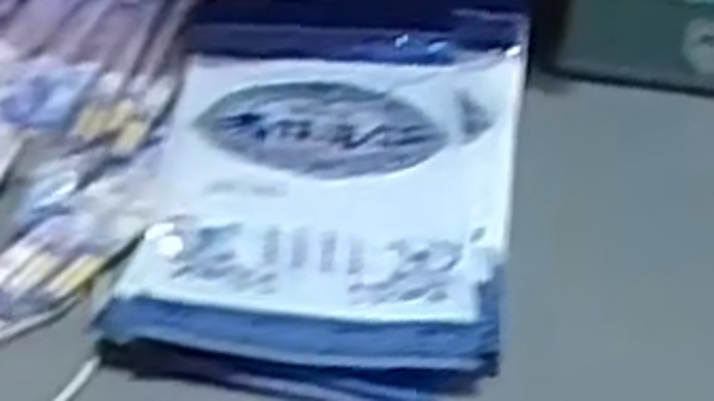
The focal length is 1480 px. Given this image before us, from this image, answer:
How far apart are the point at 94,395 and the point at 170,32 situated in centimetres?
31.6

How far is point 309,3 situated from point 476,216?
212 mm

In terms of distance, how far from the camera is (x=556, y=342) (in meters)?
0.694

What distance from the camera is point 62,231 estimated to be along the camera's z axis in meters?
0.682

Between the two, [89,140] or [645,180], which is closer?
[89,140]

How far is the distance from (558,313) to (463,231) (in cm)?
6.0

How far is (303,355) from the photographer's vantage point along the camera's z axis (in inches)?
24.44

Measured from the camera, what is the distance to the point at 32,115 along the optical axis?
76.0cm

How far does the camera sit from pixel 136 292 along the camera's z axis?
64.0 cm

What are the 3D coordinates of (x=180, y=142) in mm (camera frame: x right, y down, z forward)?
(-88, -29, 738)

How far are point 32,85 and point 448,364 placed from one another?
29.0 cm

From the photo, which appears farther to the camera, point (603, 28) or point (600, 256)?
point (603, 28)

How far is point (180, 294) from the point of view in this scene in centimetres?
63.9

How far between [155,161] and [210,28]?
0.457ft

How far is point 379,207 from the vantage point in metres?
0.694

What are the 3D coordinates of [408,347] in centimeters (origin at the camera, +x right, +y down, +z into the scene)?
(2.2, 6.2, 63.2)

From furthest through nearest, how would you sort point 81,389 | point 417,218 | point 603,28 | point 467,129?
point 603,28 > point 467,129 > point 417,218 > point 81,389

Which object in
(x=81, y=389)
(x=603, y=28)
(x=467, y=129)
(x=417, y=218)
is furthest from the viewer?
(x=603, y=28)

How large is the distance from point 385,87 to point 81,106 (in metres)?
0.166

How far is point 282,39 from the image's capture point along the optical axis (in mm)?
839

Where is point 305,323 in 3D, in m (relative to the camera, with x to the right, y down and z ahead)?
(-0.022, 0.053, 0.634)

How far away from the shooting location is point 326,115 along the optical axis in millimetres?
791

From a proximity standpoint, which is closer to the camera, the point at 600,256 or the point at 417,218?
the point at 417,218
